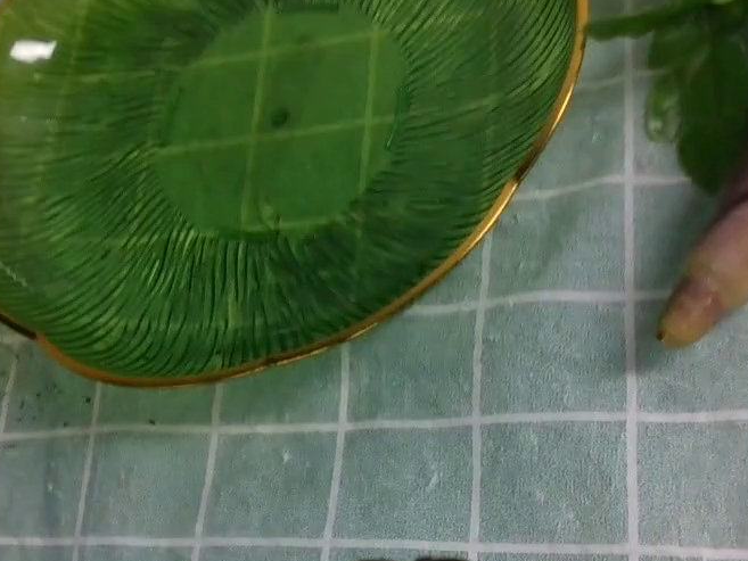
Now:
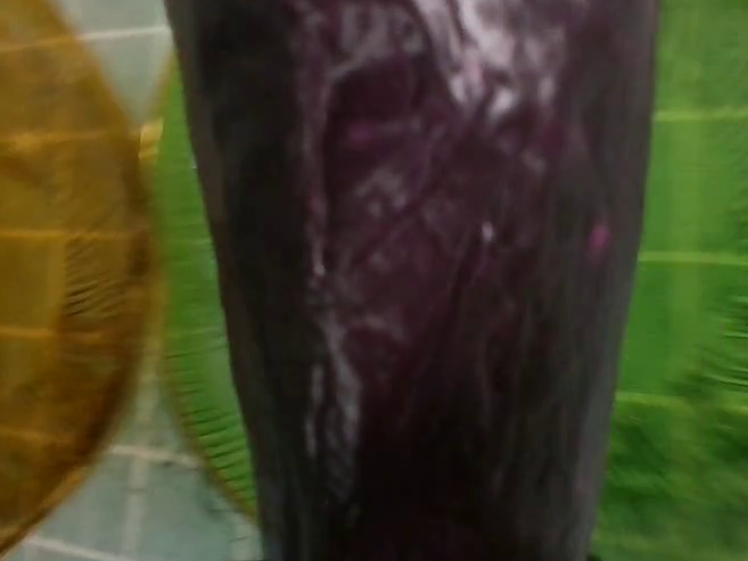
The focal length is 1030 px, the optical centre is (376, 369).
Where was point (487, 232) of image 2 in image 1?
moved
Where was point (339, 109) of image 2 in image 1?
moved
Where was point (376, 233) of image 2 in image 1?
moved
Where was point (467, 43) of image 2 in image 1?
out of view
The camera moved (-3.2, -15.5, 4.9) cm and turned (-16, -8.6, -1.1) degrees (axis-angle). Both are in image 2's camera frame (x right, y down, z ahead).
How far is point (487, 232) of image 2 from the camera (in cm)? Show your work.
In image 1: it moved, so can't triangulate
Depth by eye ≈ 7.5 cm
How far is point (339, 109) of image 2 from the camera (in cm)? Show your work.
In image 1: it moved, so can't triangulate
Depth by eye ≈ 7.2 cm
